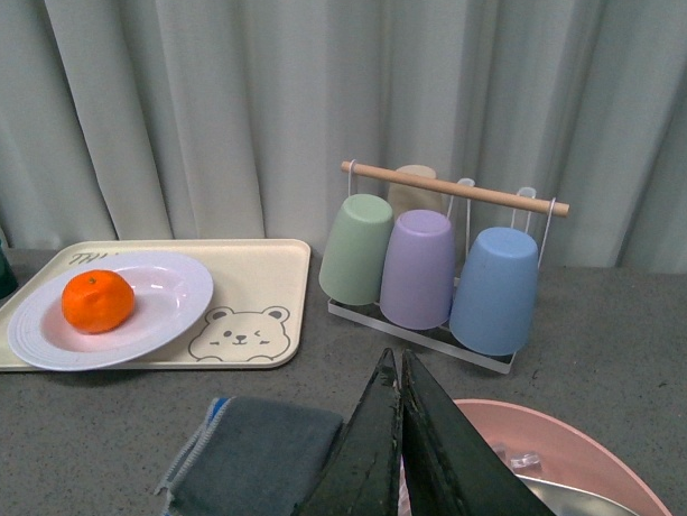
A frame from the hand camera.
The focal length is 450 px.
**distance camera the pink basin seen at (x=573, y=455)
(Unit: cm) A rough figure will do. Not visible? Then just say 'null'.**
About 29 cm.

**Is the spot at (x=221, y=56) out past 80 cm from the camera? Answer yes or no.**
no

